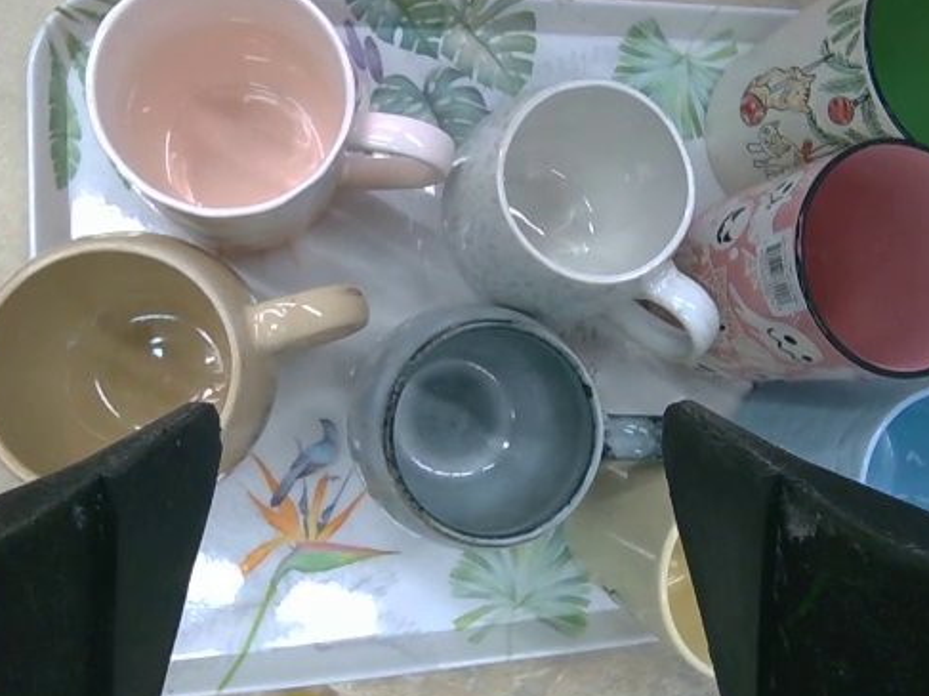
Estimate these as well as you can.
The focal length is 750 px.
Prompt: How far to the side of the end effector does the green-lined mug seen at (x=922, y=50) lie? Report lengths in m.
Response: right: 0.221 m

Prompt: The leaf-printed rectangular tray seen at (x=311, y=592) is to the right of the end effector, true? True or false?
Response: false

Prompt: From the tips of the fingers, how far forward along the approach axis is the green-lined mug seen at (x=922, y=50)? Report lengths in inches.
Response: about 9.2 in

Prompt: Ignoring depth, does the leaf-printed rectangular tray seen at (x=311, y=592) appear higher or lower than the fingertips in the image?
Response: lower

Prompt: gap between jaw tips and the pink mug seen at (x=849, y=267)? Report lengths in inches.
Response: about 10.1 in

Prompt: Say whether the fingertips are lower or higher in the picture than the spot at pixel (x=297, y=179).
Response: lower

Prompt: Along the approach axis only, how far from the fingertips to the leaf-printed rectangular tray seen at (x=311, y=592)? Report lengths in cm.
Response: about 3.9 cm

